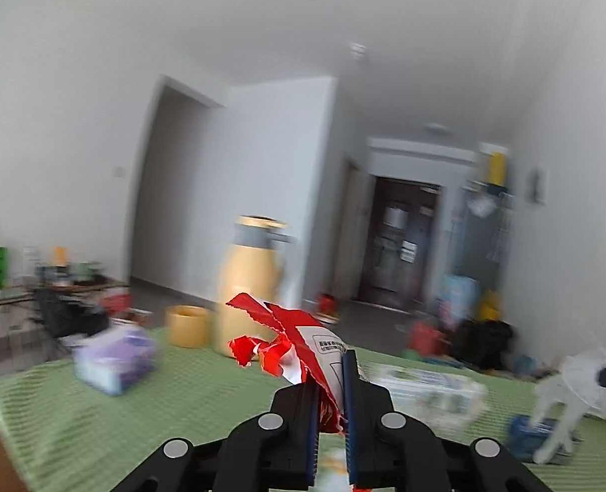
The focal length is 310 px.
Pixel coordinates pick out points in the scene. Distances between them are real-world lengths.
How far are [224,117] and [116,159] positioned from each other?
5.090 feet

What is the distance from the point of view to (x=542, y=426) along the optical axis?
314 mm

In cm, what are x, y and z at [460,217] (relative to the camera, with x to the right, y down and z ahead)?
(164.7, -33.7, 294.5)

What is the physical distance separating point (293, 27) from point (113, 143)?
1.816 metres

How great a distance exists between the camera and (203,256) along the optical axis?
351.6 cm

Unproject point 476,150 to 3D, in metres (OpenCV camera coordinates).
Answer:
(2.541, -1.516, 3.926)

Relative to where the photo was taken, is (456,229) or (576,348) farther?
(456,229)

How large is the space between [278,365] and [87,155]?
274.8cm

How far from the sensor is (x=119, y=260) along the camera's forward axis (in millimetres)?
2539

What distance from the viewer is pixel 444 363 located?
173.2 centimetres

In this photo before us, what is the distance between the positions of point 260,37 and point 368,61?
3.358ft

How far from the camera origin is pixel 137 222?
155.89 inches

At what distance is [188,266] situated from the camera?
11.838ft

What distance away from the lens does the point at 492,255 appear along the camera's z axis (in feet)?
9.091

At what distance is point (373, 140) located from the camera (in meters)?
4.729

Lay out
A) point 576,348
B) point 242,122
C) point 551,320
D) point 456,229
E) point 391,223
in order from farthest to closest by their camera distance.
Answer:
point 391,223
point 242,122
point 456,229
point 551,320
point 576,348

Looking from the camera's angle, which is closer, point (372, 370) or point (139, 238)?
point (372, 370)

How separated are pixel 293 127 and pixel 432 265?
310.9cm

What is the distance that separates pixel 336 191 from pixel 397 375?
3342 mm

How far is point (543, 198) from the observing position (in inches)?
69.29

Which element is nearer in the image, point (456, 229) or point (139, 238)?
point (456, 229)

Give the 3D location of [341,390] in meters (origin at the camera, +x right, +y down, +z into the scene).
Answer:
(0.013, 0.049, 0.096)

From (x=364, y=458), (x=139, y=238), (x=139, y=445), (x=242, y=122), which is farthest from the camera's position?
(x=139, y=238)
